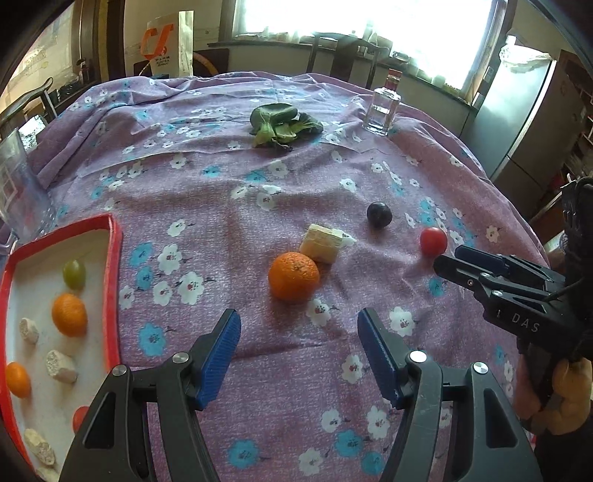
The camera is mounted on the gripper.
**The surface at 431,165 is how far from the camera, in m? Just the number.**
0.326

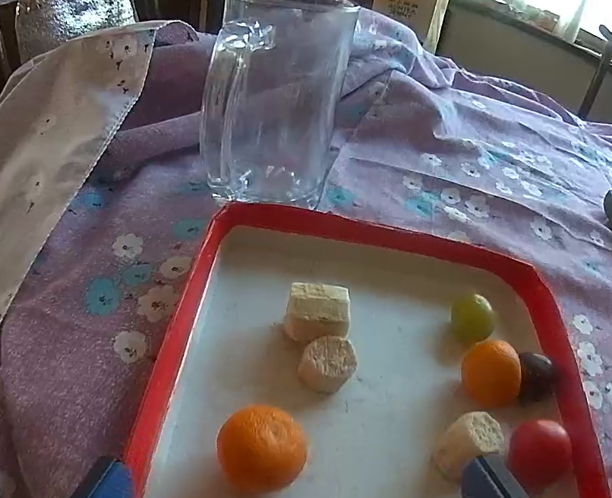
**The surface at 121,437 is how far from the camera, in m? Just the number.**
0.172

